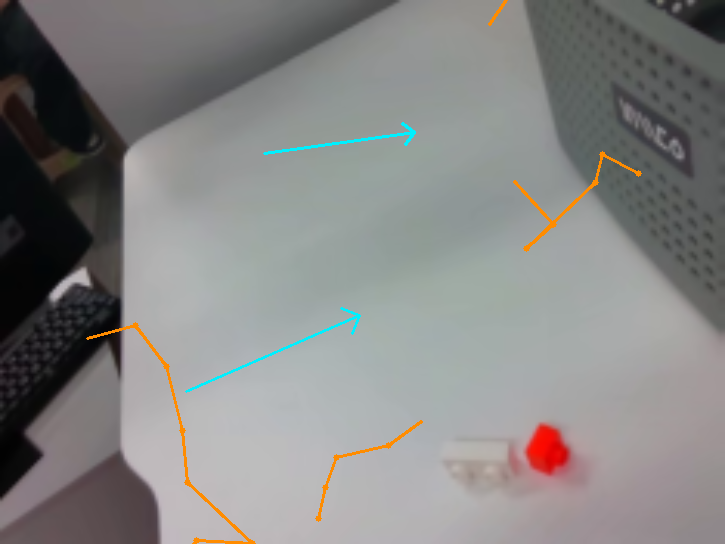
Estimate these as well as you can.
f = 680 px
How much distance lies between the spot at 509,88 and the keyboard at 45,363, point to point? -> 61.8 centimeters
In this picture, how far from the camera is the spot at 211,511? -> 36.4 centimeters
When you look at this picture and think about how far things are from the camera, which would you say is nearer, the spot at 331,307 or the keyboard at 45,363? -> The spot at 331,307
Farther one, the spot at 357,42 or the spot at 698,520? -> The spot at 357,42
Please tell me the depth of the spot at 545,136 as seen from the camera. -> 45.8 centimeters
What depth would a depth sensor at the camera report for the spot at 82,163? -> 251.1 centimeters
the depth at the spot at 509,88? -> 50.9 centimeters
